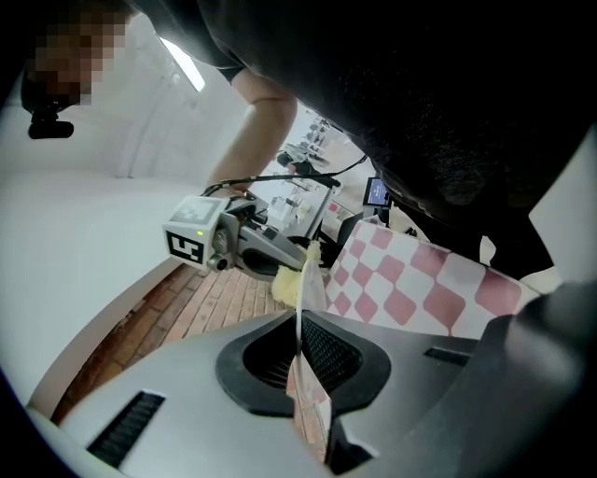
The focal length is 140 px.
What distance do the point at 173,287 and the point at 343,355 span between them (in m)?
0.73

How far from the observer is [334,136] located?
8.271 feet

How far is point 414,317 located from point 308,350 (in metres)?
0.31

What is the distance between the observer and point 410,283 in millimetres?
280

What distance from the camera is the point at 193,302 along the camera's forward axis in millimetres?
494

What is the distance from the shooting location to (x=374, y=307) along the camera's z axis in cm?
34.8

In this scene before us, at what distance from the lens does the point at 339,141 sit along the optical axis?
2.51 metres

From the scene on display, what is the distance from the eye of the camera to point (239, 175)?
23.6cm

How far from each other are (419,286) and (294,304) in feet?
1.01

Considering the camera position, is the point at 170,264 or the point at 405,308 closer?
the point at 405,308

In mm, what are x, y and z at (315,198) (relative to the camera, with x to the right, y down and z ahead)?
(186, -392, 1337)

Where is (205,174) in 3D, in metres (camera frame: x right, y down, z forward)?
(-1.891, -1.343, 2.489)

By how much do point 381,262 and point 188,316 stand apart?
71.4cm

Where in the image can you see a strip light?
(191, 66)

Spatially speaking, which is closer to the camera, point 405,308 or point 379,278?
point 405,308

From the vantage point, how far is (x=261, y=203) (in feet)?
0.80

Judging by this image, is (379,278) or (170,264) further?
(170,264)

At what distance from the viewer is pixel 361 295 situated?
0.41m
